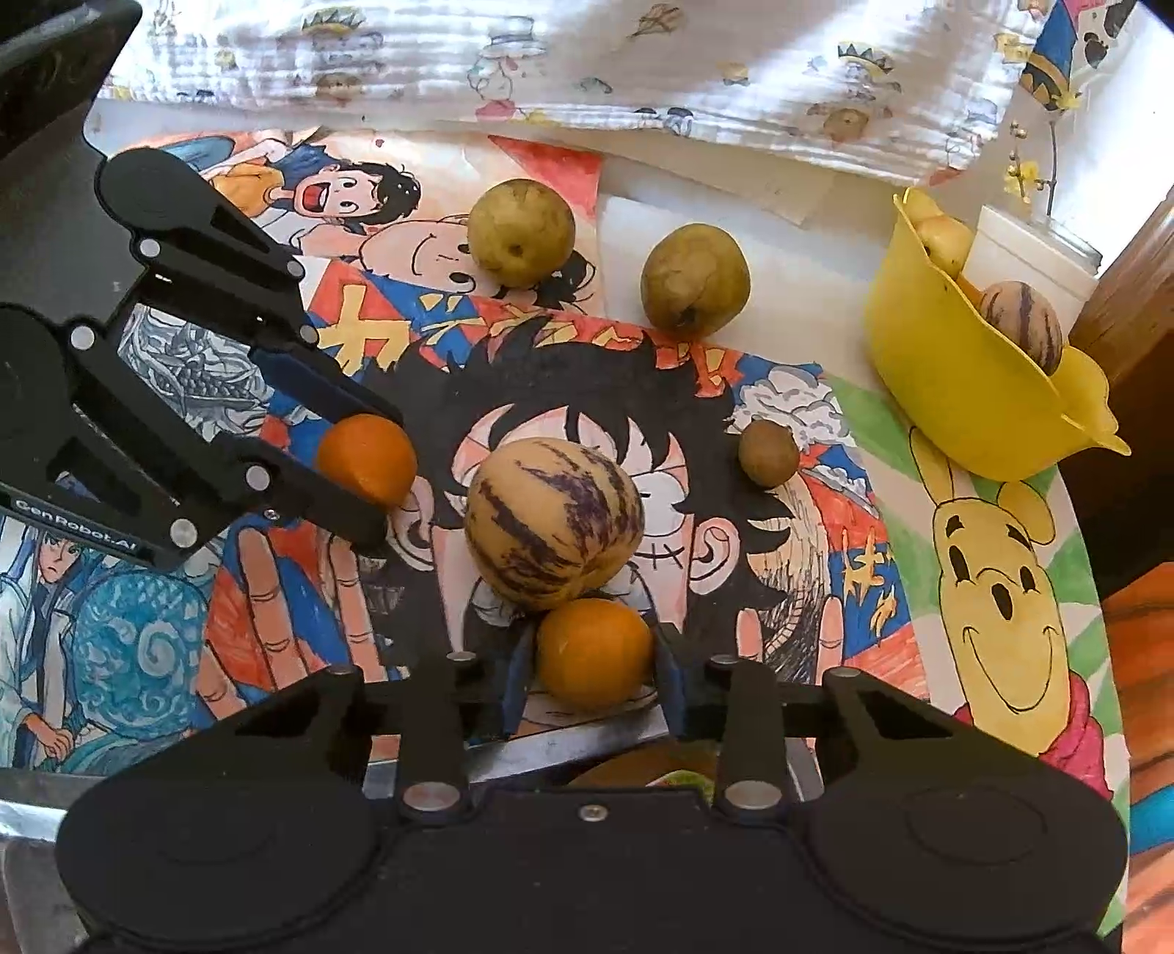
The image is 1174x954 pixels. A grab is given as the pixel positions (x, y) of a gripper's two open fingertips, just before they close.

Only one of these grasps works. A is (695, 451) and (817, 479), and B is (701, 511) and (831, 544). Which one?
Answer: A

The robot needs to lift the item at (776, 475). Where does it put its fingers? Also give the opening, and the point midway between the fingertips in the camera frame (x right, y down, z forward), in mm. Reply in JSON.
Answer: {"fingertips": [[740, 397], [783, 537]], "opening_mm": 72, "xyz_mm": [72, -19, 228]}

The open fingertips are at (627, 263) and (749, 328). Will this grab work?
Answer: Yes

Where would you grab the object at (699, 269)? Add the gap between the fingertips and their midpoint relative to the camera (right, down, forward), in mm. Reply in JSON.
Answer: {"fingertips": [[621, 262], [754, 331]], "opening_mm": 74, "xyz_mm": [47, -103, 253]}

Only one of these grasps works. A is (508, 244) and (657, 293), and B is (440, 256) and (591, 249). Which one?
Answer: B

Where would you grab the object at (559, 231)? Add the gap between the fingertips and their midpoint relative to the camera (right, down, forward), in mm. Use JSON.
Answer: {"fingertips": [[442, 227], [586, 277]], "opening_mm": 74, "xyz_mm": [-37, -118, 232]}

